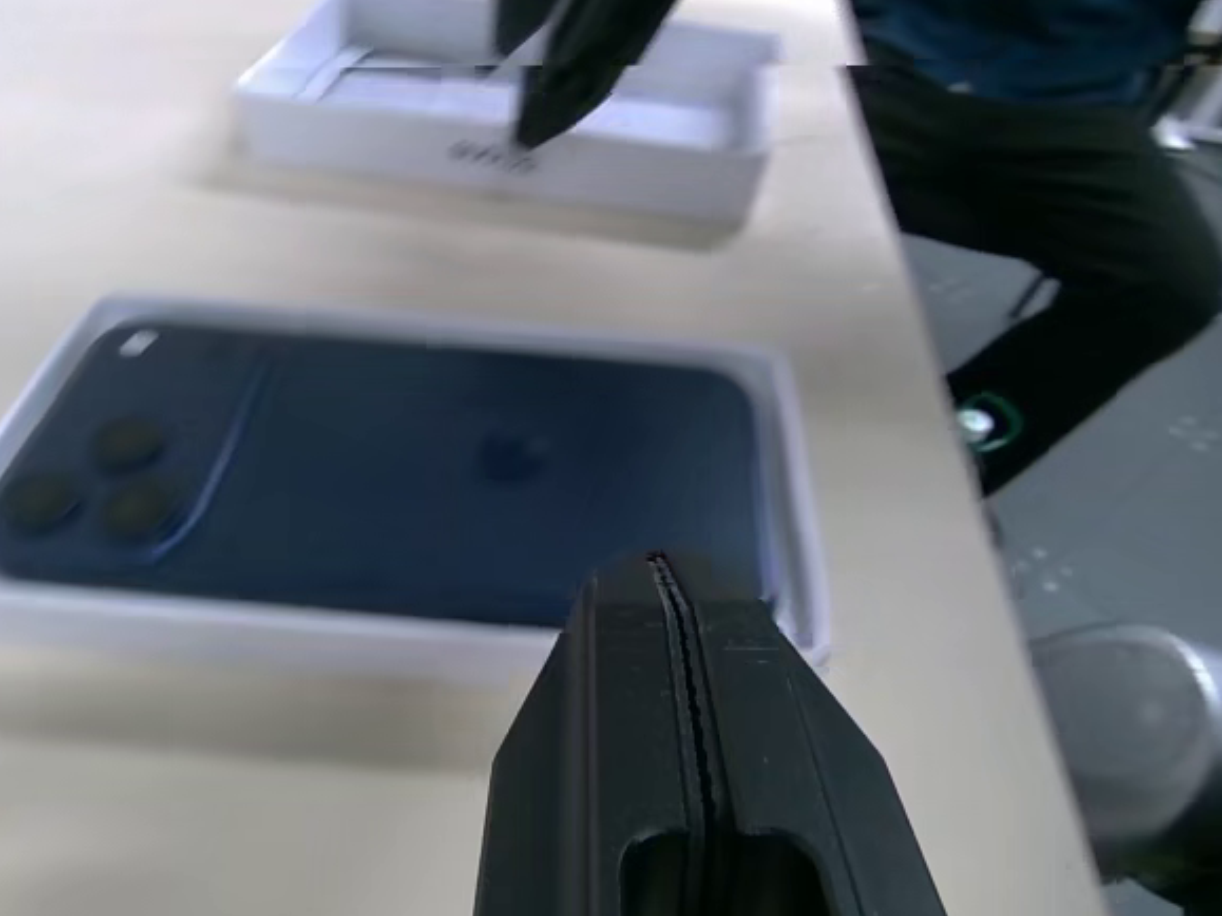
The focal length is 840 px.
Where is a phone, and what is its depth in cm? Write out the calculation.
Location: (207, 461)
Edges: (24, 445), (760, 509)
Span in pixels = √((760 − 24)² + (509 − 445)²) = 739 px
True span ≈ 14.5 cm
Distance from the camera = focal length × true span ÷ span in pixels = 840 × 14.5 ÷ 739 = 16.5 cm
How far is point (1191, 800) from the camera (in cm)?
27.2
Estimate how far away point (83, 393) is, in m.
0.170
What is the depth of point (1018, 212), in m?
0.877
